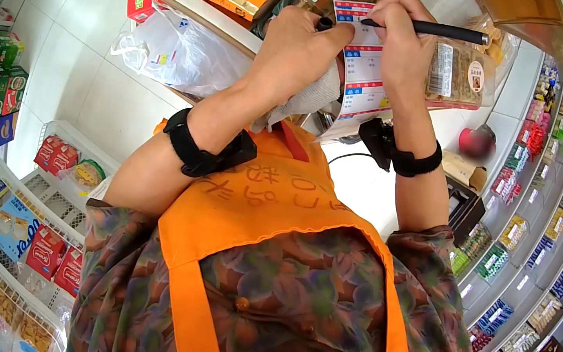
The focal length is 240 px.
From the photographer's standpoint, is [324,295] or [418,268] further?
[418,268]

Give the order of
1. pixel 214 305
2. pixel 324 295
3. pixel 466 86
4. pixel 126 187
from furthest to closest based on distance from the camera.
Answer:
pixel 466 86
pixel 126 187
pixel 324 295
pixel 214 305

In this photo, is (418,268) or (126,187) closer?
(126,187)

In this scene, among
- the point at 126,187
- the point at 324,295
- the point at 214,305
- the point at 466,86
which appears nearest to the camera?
the point at 214,305

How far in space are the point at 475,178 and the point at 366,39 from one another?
5.490 ft

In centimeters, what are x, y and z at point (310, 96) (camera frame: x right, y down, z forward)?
(2.6, -7.2, 20.9)

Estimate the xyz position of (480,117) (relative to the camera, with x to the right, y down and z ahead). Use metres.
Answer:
(1.634, -0.478, 1.445)

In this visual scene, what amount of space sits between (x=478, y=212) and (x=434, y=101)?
57.12 inches

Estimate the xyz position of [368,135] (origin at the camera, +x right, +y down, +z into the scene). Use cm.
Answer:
(10.9, -5.1, 28.6)

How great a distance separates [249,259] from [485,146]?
6.014 ft

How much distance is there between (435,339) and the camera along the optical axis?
5.95 inches

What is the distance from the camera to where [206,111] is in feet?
0.61

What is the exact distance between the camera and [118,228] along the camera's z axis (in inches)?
7.45

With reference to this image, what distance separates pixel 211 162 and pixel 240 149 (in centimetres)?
4.0

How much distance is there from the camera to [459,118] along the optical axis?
1.44 m

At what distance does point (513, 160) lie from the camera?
1.13 metres

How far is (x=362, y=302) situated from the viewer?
6.64 inches

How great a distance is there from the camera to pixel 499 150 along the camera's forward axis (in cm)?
122.6

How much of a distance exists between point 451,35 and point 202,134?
0.721ft

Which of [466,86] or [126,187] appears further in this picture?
[466,86]

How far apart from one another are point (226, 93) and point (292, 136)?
0.693ft

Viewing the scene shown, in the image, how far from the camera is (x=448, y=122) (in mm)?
1446

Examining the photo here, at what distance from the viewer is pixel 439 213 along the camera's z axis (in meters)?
0.26
